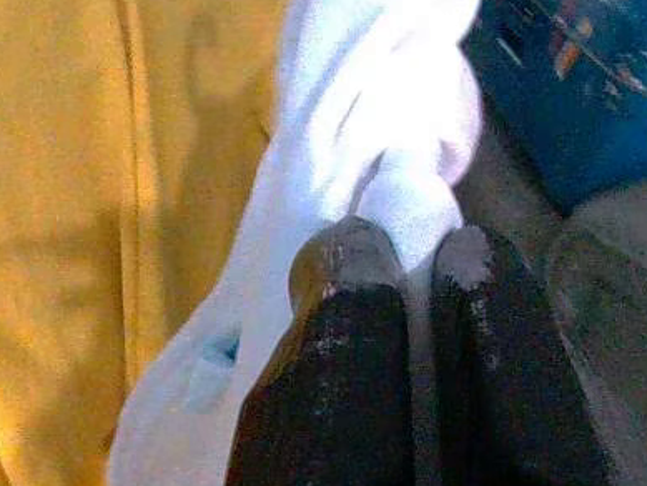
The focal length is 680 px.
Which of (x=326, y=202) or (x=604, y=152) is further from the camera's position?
(x=604, y=152)

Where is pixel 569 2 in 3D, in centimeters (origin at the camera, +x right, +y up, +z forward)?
(26.9, 26.2, 71.3)

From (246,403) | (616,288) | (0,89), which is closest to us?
(246,403)

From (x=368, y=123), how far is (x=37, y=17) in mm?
309

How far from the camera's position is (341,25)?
0.12 m

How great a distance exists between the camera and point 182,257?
0.50 metres

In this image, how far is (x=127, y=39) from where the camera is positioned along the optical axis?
401mm

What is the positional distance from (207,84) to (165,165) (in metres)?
0.06

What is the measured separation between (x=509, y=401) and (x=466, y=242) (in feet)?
0.10

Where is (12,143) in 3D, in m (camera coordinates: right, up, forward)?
(-0.171, 0.055, 0.373)

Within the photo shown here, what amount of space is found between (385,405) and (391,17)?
0.08m

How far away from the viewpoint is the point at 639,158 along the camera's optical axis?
2.075 feet

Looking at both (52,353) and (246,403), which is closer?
(246,403)

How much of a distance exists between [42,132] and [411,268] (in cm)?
34.6

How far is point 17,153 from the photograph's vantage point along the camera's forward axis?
1.238 ft

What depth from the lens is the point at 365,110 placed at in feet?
0.37

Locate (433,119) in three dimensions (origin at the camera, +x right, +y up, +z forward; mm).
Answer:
(20, 22, 118)

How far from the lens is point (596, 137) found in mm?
651

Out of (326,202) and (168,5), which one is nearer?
(326,202)

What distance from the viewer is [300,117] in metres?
0.12

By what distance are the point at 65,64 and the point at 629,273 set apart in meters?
0.47

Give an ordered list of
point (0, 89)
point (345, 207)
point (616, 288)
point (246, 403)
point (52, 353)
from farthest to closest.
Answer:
point (616, 288) > point (52, 353) > point (0, 89) > point (345, 207) > point (246, 403)

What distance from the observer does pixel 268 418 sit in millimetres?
63
